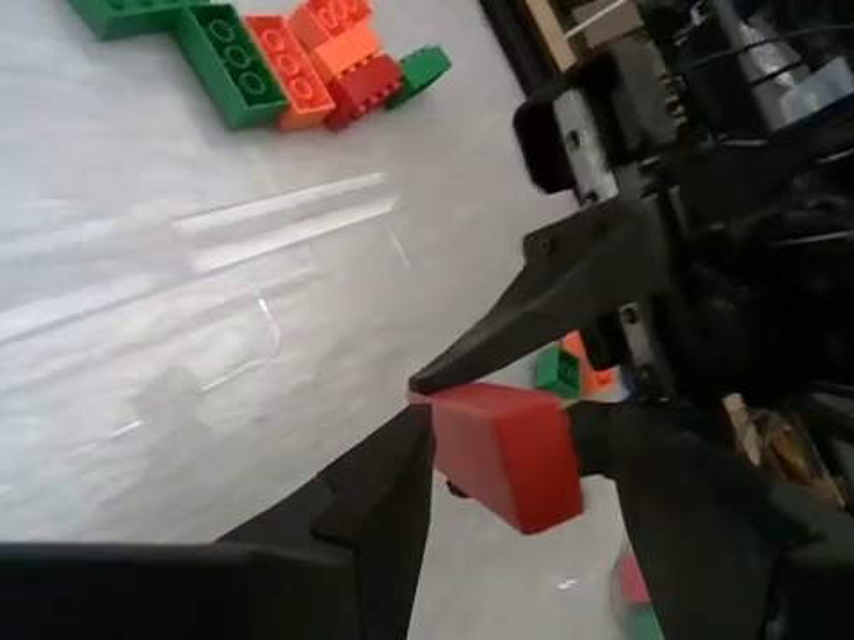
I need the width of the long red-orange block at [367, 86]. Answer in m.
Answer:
~0.026 meters
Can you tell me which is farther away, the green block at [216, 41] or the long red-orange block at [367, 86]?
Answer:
The long red-orange block
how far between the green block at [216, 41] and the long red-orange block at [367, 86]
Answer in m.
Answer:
~0.094 meters
